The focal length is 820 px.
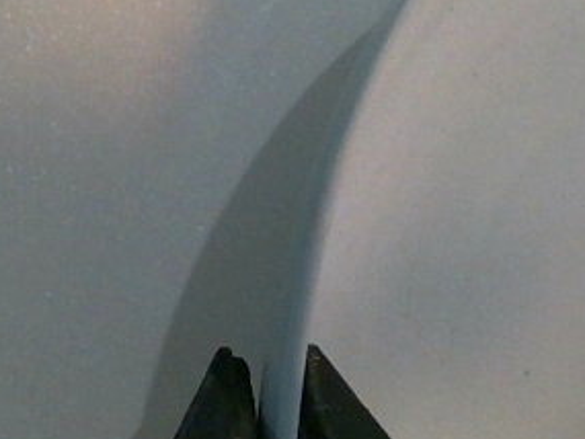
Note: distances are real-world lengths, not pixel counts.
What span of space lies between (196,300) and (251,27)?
38 mm

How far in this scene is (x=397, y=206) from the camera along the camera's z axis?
0.369 feet

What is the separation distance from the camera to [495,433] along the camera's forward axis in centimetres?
11.7

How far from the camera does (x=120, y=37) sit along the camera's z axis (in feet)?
0.340

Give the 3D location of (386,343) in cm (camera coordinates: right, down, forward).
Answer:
(1.2, 1.6, 11.1)

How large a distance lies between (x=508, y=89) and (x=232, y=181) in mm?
42

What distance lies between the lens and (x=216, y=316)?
10.9cm

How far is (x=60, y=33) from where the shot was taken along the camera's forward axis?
10.0 cm

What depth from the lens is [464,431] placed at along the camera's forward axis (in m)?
0.115

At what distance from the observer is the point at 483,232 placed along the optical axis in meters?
0.118

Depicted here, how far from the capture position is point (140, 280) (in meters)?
0.105

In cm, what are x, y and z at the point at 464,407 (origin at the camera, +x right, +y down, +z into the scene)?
(2.3, 2.5, 11.5)

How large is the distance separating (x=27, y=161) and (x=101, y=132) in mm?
10

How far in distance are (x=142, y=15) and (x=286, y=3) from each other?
0.067ft

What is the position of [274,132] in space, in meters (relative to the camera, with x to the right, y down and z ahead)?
(-0.003, -0.012, 0.111)

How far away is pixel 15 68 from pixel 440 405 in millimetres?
71

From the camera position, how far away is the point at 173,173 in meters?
0.107
